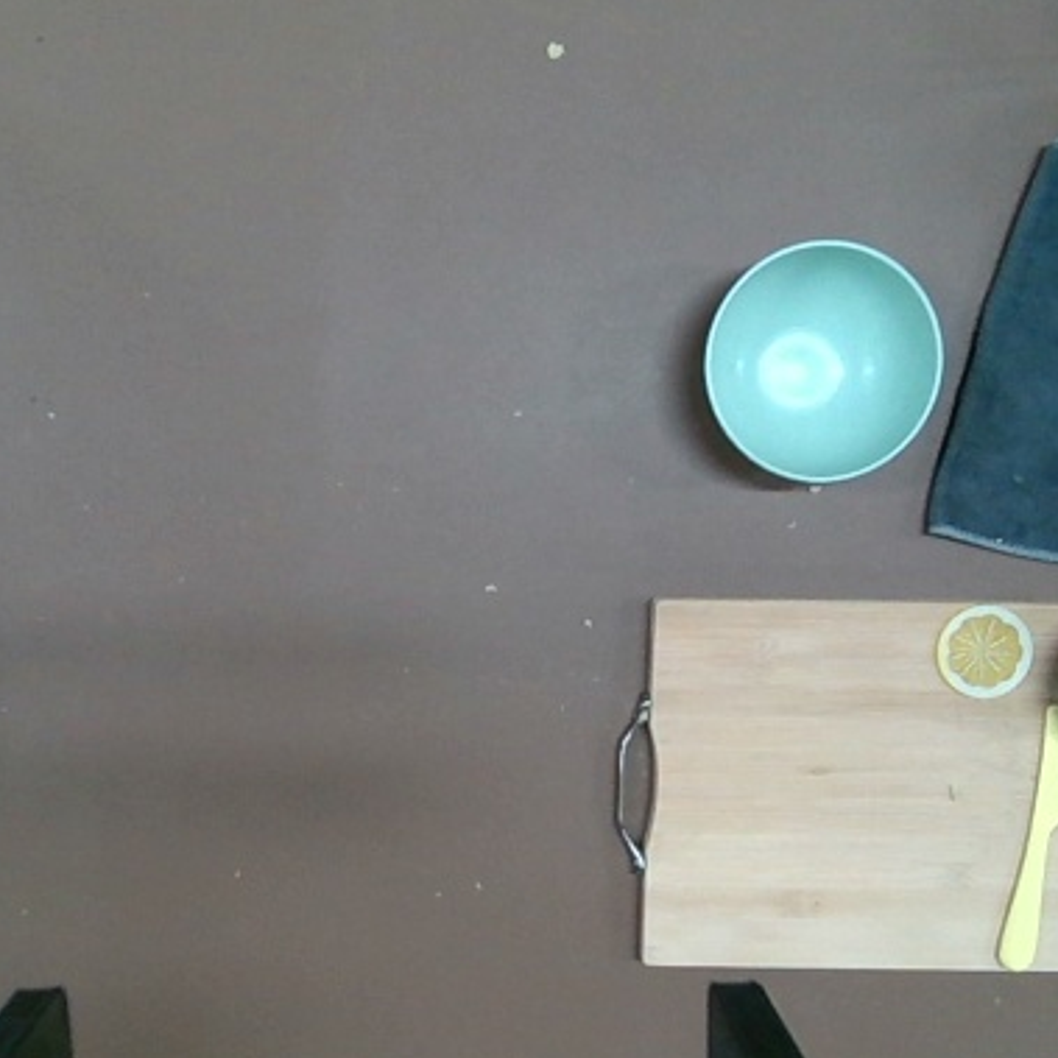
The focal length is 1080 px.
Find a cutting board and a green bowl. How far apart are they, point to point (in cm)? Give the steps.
Cutting board: pixel (838, 799), depth ≈ 67.4 cm
Green bowl: pixel (827, 333), depth ≈ 63.8 cm
Offset in the image plane ≈ 28.3 cm
Depth offset = 67.4 - 63.8 = 3.6 cm
Total distance = √(offset in the image plane² + depth offset²) = √(28.3² + 3.6²) = 28.5 cm
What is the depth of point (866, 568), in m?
0.669
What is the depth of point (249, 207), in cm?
64.9
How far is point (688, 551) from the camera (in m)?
0.670
